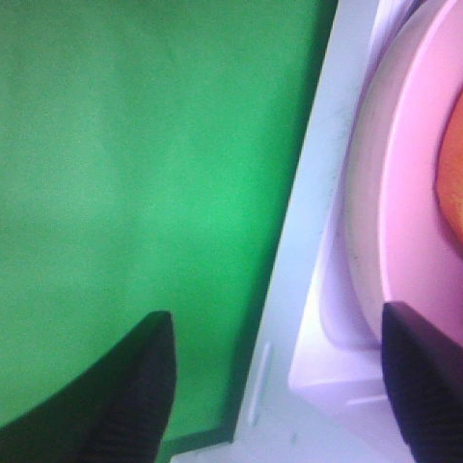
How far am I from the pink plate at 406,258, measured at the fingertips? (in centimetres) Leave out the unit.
13.8
